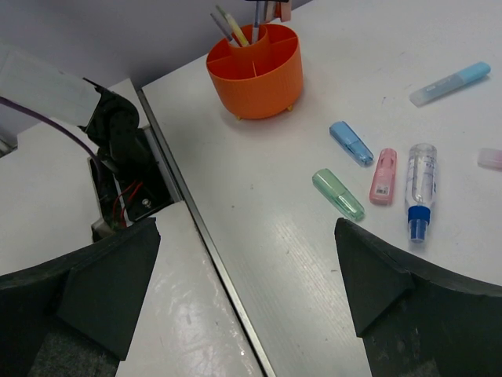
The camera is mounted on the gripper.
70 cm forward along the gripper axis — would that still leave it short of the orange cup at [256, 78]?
No.
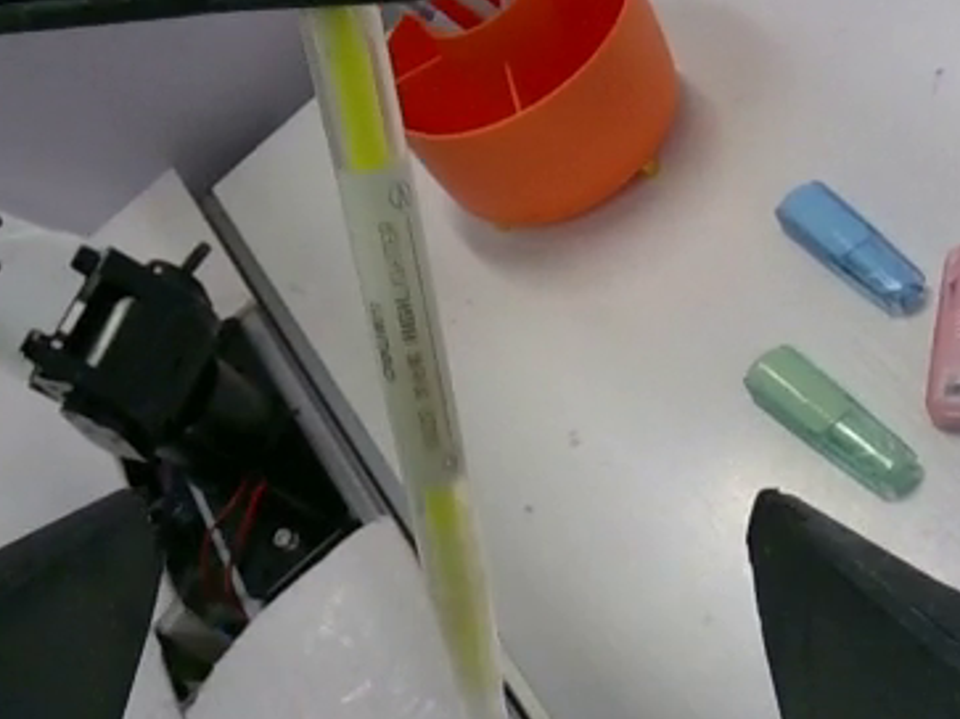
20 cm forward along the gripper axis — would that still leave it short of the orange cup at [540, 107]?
Yes.
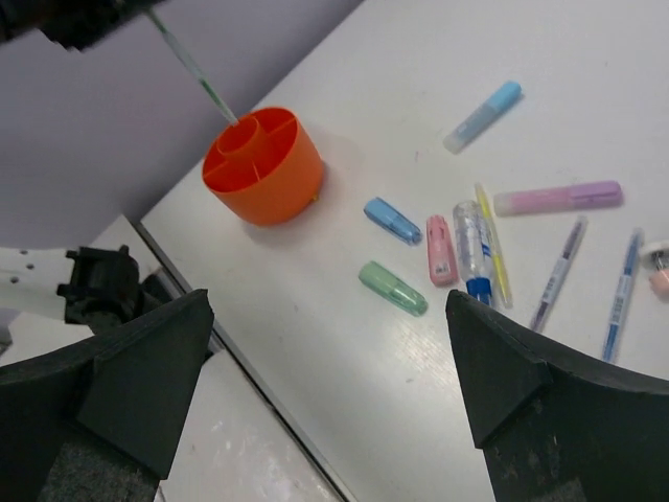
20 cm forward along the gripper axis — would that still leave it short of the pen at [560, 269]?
No.
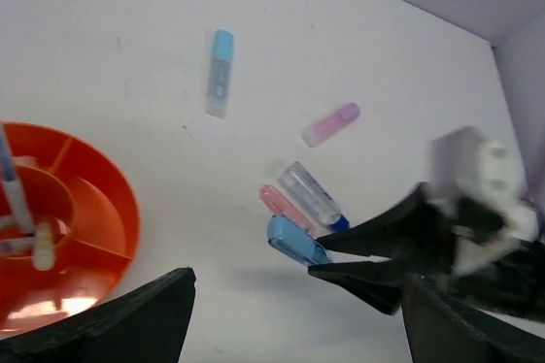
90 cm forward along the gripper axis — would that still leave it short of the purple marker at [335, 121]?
No.
